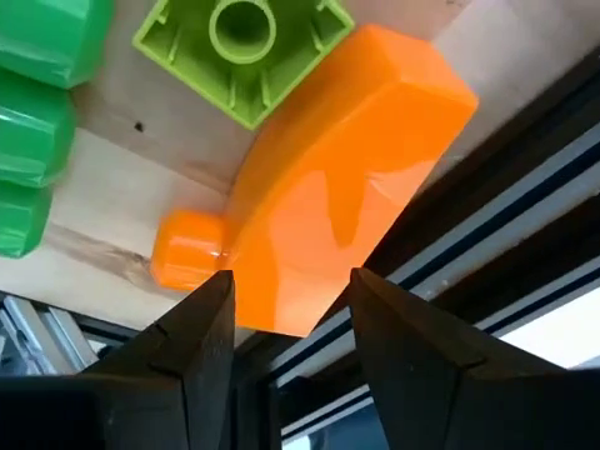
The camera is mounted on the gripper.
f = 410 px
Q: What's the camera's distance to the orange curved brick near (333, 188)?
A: Around 4.0 inches
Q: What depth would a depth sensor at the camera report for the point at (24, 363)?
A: Around 6.6 inches
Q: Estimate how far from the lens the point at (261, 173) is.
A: Around 4.3 inches
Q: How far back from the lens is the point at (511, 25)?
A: Around 4.2 inches
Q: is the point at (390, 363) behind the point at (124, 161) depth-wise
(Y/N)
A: N
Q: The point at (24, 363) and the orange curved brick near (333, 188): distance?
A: Around 6.3 inches
